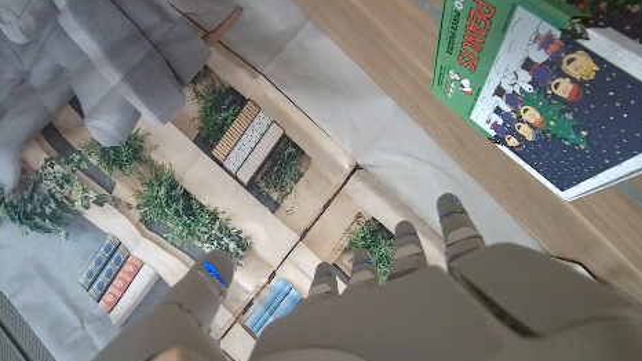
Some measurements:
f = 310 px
Say which is more distant from the camera: the surface at (19, 327) or the surface at (19, 279).
A) the surface at (19, 327)
B) the surface at (19, 279)
A)
Quick one: depth of the surface at (491, 112)?
A) 272 millimeters
B) 168 millimeters
A)
Distance of the surface at (568, 87) from the lens?
A) 194 millimeters
B) 129 millimeters
A)
At what distance from the camera does the surface at (65, 352) appear?
A) 617 millimeters
B) 1276 millimeters
A)
What's the 3D distance the surface at (65, 352) to the surface at (229, 160)?
A) 540 millimeters
B) 334 millimeters
C) 874 millimeters
A)
how far apart the surface at (491, 112) and the surface at (179, 59)
A) 357 millimeters
B) 958 millimeters
C) 1568 millimeters
D) 585 millimeters
D)
From the camera's point of view, is the surface at (179, 59) more than 500 millimeters away?
A) No
B) Yes
B)
For the log: distance between the surface at (568, 87) and the surface at (19, 327)?
A) 855 millimeters
B) 178 millimeters
C) 1876 millimeters
D) 390 millimeters
C)
